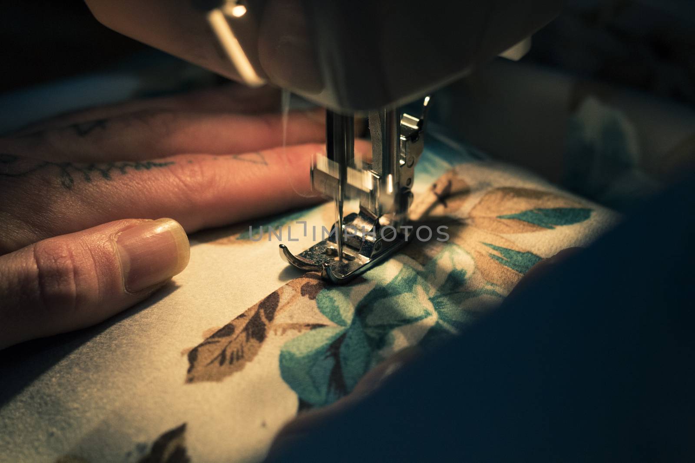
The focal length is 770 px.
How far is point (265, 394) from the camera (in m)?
0.149
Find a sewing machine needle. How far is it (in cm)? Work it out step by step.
Pixel: (342, 160)
Edge pixels: (340, 114), (341, 259)
Size in pixels = √((341 − 340)² + (259 − 114)²) = 145 px
Physical size ≈ 3.1 cm
Distance from the camera = focal length × physical size / size in pixels = 770 × 3.1 / 145 = 16.5 cm
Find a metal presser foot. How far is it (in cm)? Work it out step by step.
Pixel: (370, 189)
Edge pixels: (332, 281), (394, 110)
Size in pixels = √((394 − 332)² + (281 − 110)²) = 182 px
Physical size ≈ 4.1 cm
Distance from the camera = focal length × physical size / size in pixels = 770 × 4.1 / 182 = 17.3 cm
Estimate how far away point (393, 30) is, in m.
0.133
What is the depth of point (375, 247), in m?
0.179
